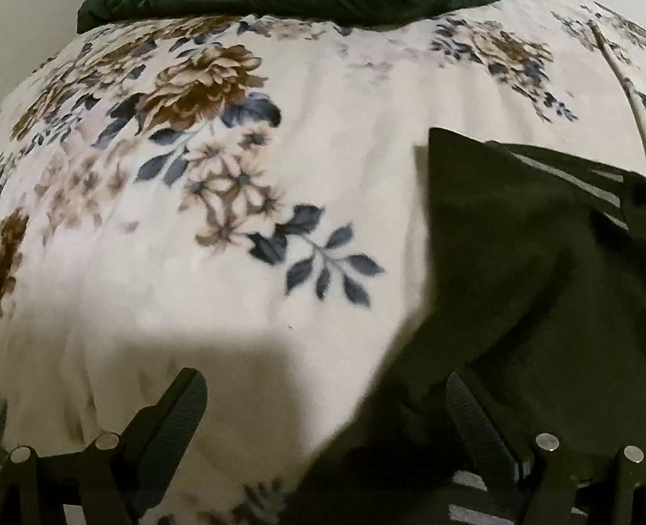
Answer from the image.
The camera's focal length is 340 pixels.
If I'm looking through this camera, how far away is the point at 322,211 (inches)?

8.3in

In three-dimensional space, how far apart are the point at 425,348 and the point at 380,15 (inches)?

14.6in

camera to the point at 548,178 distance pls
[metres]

0.195m

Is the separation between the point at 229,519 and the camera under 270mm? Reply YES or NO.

YES

